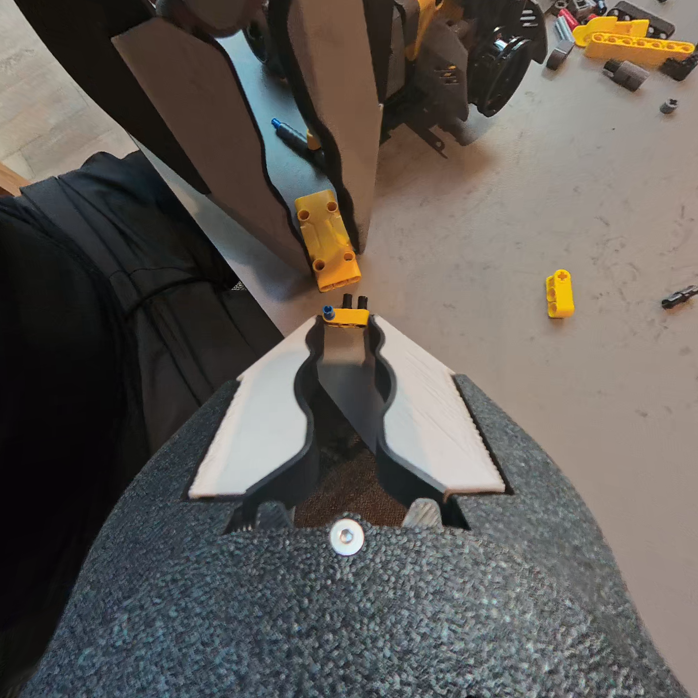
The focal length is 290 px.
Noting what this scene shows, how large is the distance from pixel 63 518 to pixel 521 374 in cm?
31.5

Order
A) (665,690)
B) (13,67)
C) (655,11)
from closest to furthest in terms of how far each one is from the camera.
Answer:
(665,690), (655,11), (13,67)

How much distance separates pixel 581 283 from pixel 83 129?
1.665 metres

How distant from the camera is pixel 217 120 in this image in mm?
93

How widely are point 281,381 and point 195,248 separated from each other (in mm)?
323

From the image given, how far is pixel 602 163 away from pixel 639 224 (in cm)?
4.2

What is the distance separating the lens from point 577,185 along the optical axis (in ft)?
0.540

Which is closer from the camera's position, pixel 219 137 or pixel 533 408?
pixel 219 137

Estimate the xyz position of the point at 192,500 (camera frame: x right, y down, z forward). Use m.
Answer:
(-0.032, 0.032, 0.061)

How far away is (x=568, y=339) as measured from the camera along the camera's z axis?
0.478ft

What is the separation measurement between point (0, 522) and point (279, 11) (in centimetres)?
28.7

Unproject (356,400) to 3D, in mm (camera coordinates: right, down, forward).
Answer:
(4, 26, 146)

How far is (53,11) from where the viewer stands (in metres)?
0.068

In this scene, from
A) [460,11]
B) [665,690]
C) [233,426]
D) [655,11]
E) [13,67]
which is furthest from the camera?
[13,67]

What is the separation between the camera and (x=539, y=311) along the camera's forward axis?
15.0 cm

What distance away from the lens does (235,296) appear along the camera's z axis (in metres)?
0.337

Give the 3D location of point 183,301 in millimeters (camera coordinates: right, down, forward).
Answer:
(-160, -46, 284)

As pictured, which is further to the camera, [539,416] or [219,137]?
[539,416]

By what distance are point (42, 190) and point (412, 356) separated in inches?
16.30

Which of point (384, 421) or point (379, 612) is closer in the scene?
point (379, 612)

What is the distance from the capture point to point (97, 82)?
3.07 inches

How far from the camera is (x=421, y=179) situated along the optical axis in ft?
0.566

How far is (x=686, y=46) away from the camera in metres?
0.172
